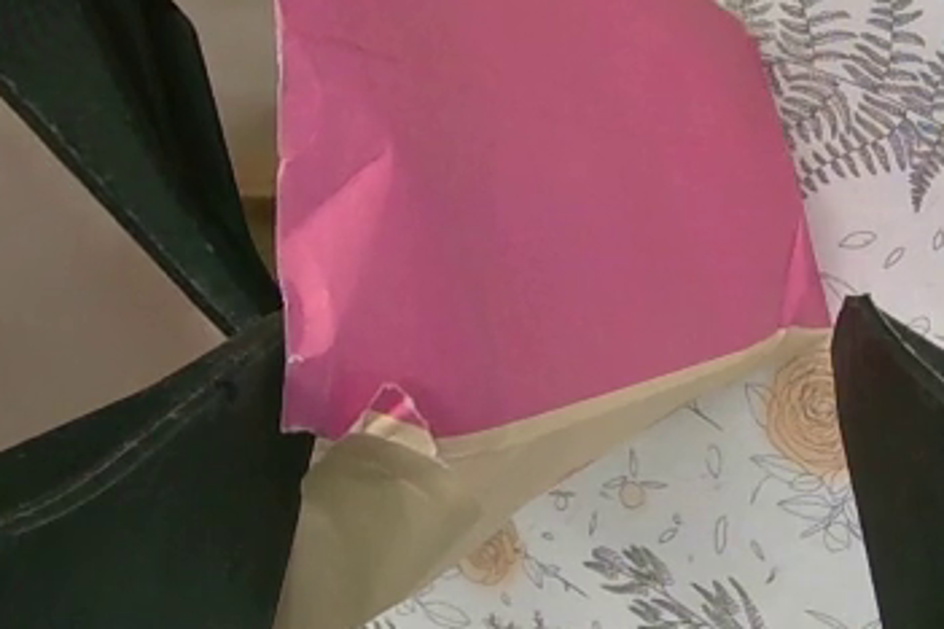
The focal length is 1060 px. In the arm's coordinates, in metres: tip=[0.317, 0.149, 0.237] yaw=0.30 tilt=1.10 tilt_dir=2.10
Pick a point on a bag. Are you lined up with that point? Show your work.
Bag: at (447, 202)
Spot straight below the gripper: (869, 362)
Offset right in the picture ≈ -0.017 m
Offset up in the picture ≈ 0.019 m
Picture right, in the arm's axes = (cos(yaw), sin(yaw)) = (cos(0.30), sin(0.30)) = (0.955, 0.296)
Picture up, in the arm's axes = (-sin(yaw), cos(yaw)) = (-0.296, 0.955)
Move = offset right × picture right + offset up × picture up = -0.017 × (0.955, 0.296) + 0.019 × (-0.296, 0.955) = (-0.022, 0.013) m
New position = tip + move = (0.317, 0.149) + (-0.022, 0.013) = (0.295, 0.162) m
Distance to move = √((-0.022)² + 0.013²) = 0.026 m
Lined up (within 0.02 m)? 0.026 ≥ 0.02, so no
